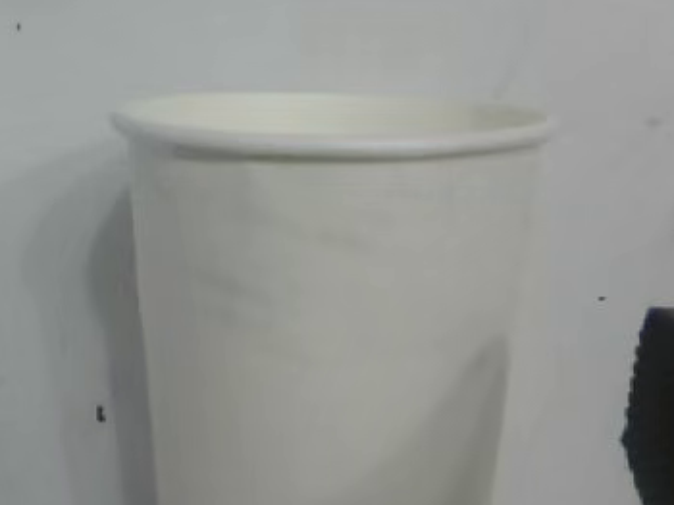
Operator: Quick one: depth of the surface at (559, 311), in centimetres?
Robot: About 18.1 cm from the camera.
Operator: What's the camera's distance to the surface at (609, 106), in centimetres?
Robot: It's about 17.8 cm away.
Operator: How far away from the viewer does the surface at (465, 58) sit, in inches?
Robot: That's 7.0 in.
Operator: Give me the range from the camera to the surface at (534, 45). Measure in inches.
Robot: Its depth is about 7.0 in.
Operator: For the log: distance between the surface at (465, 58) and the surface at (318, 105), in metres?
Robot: Around 0.028 m, point to point.
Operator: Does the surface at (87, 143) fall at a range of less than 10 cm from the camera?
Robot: no
